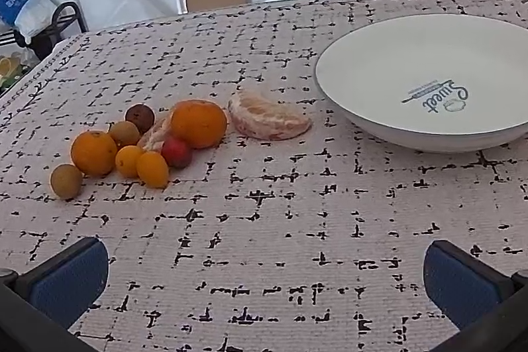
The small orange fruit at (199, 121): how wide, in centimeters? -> 4 centimeters
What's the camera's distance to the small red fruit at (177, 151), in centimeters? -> 37 centimeters
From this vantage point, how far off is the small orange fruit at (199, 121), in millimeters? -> 376 millimeters
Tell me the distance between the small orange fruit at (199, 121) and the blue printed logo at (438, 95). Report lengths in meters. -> 0.20 meters
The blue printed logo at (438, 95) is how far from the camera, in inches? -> 15 inches
